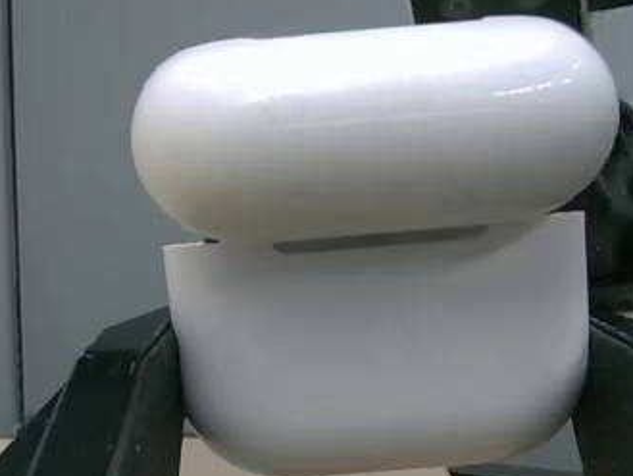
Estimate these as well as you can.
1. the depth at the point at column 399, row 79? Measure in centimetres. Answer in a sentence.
It's roughly 7.6 cm from the lens.
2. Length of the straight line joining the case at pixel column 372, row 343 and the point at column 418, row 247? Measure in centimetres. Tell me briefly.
Straight line: 1.2 cm.
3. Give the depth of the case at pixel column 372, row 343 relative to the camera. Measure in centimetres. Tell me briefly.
About 8.7 cm.
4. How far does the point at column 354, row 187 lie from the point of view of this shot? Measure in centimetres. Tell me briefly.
Depth: 7.8 cm.
